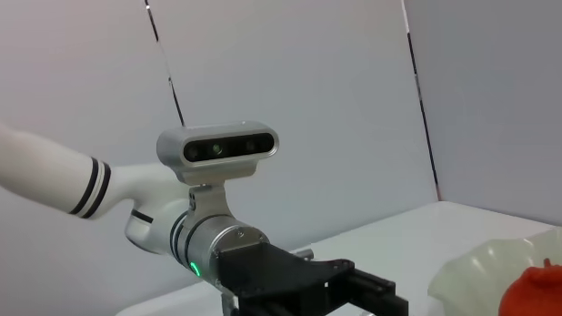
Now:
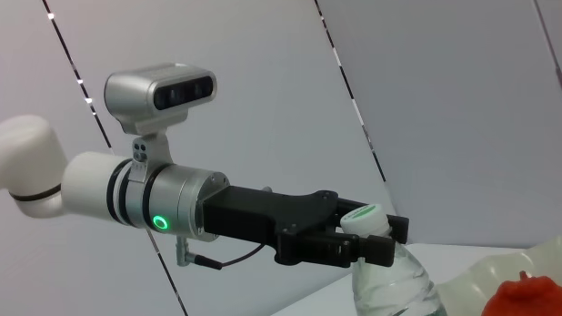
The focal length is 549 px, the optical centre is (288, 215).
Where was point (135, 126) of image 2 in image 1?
moved
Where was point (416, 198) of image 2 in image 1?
[457, 158]
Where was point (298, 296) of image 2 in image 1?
[325, 235]
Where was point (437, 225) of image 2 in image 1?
[473, 188]
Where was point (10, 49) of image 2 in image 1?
out of view
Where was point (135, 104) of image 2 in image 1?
moved
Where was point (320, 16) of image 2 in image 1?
out of view
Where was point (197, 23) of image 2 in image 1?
out of view
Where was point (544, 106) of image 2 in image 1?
out of view
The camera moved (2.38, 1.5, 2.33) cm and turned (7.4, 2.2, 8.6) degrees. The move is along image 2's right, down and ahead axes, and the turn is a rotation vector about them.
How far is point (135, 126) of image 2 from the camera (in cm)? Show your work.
In image 1: it moved, so can't triangulate
Estimated depth: about 40.9 cm
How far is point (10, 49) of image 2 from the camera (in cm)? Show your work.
In image 1: out of view, so can't triangulate
Estimated depth: about 80.9 cm
